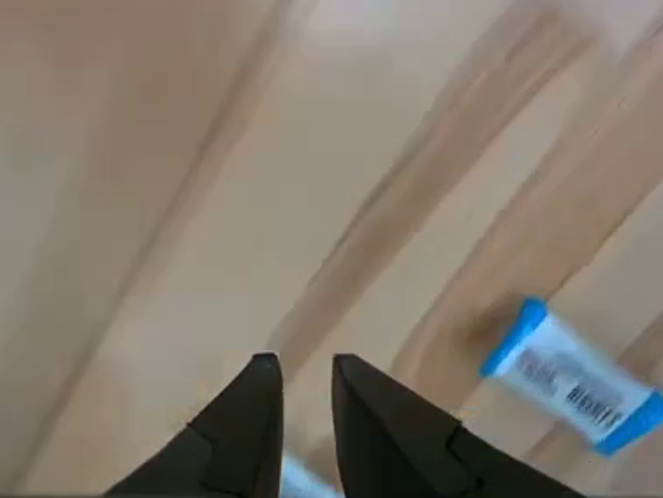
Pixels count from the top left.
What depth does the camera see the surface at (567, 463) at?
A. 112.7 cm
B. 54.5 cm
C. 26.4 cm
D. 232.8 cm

C. 26.4 cm

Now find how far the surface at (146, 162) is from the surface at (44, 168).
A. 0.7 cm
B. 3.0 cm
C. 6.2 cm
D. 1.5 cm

B. 3.0 cm

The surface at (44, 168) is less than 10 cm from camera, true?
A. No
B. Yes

A. No

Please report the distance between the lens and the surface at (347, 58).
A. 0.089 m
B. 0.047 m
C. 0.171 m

C. 0.171 m

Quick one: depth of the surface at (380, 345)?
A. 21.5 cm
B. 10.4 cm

A. 21.5 cm

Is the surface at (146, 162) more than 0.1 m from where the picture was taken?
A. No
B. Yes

B. Yes

